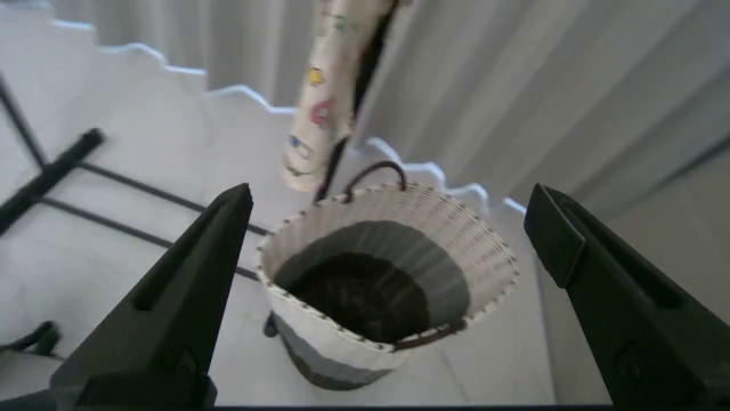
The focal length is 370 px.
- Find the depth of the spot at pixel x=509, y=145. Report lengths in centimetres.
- Its depth is about 127 centimeters.
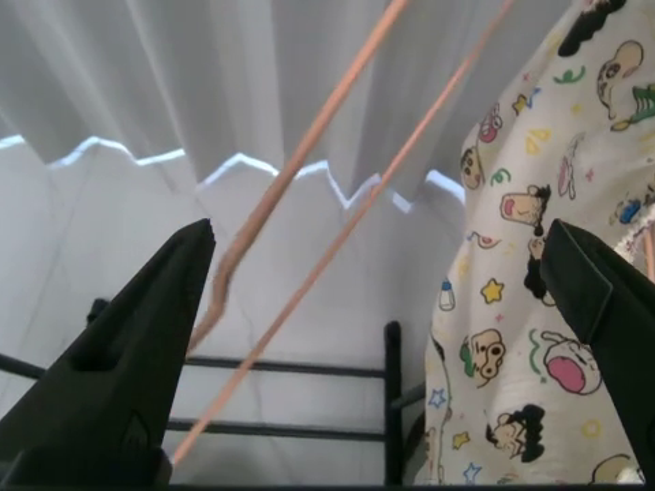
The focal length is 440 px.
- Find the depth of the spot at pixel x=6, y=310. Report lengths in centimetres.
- Its depth is about 106 centimeters.
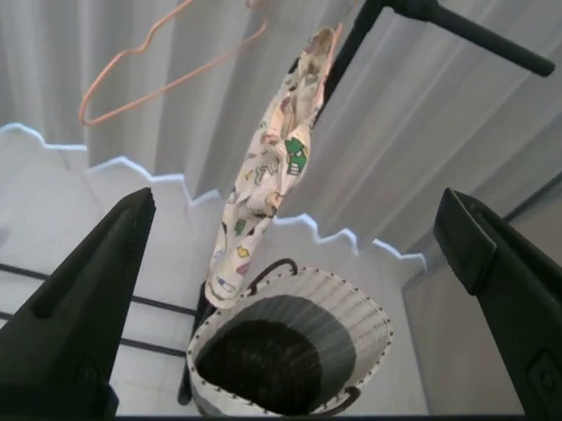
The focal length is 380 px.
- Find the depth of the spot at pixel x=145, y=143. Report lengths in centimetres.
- Its depth is about 141 centimeters.
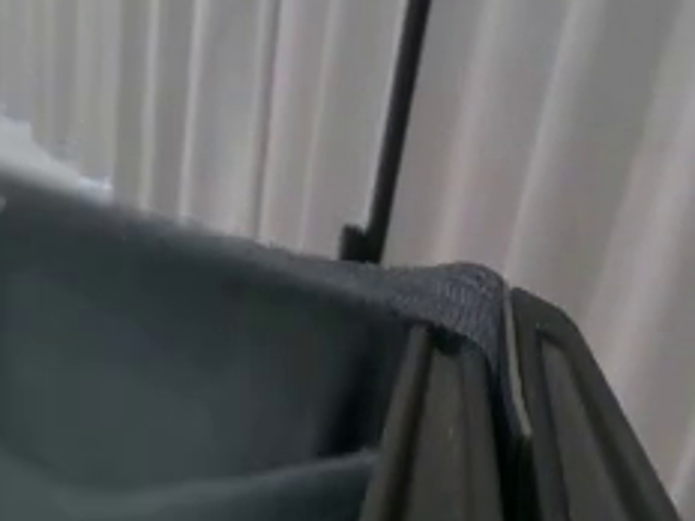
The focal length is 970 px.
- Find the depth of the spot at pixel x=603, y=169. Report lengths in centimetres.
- Its depth is about 148 centimeters.
